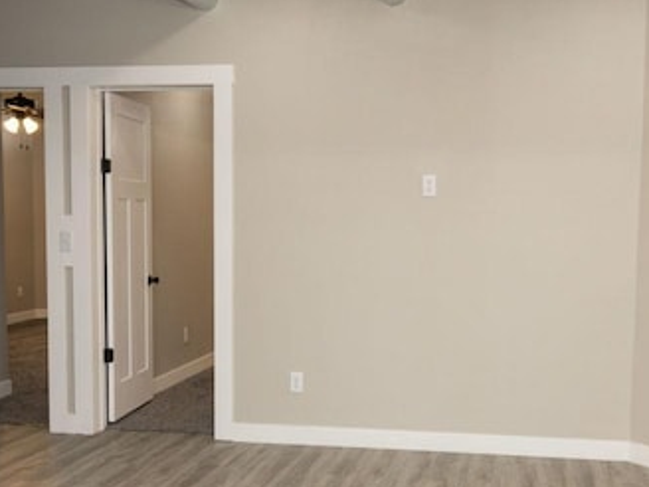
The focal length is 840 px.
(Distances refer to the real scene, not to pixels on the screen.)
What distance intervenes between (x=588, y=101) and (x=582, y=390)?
1.58 metres

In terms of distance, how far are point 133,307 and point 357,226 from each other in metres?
1.74

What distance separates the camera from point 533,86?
15.2ft

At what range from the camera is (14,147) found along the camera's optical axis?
10239 millimetres

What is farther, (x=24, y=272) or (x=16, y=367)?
(x=24, y=272)

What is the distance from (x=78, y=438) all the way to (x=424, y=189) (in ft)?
8.29

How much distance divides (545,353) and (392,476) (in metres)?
1.11

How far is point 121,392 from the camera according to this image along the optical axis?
5.44 m

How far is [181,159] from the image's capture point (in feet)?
21.7

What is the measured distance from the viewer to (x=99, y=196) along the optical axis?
522cm

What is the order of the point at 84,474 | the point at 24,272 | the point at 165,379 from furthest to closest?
the point at 24,272
the point at 165,379
the point at 84,474

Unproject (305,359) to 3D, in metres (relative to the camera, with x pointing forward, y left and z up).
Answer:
(4.92, 0.11, -0.68)

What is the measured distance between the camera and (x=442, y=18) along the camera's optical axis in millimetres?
4738

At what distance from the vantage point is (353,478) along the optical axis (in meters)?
4.28

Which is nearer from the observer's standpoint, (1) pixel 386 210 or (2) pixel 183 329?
(1) pixel 386 210

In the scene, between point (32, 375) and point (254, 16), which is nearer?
point (254, 16)

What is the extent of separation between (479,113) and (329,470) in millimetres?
2111

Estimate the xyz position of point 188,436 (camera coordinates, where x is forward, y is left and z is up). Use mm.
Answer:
(5080, 818, -1169)

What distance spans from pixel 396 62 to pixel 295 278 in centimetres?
135

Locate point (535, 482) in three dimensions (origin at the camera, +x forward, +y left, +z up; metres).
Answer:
(4.19, -1.07, -1.21)

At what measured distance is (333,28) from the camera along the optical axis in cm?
486

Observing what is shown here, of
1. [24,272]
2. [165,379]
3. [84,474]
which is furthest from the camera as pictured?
[24,272]

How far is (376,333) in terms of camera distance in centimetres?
485
